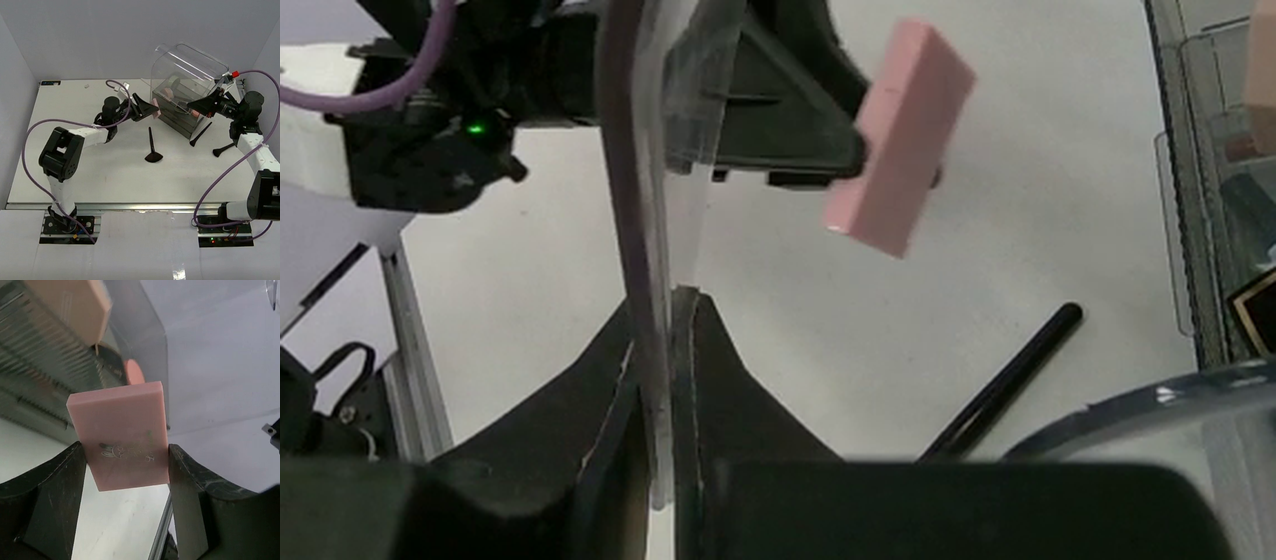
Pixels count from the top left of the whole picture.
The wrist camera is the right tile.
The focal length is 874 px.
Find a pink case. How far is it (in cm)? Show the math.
Pixel: (901, 138)
Opposite edges: (861, 241), (940, 33)
Span in pixels = √((940 − 861)² + (241 − 33)²) = 222 px
Real span ≈ 7.6 cm
Distance from the camera = focal length × real span ÷ span in pixels = 874 × 7.6 ÷ 222 = 29.9 cm
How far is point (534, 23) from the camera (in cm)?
37.6
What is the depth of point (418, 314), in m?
0.800
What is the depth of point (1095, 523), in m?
0.033
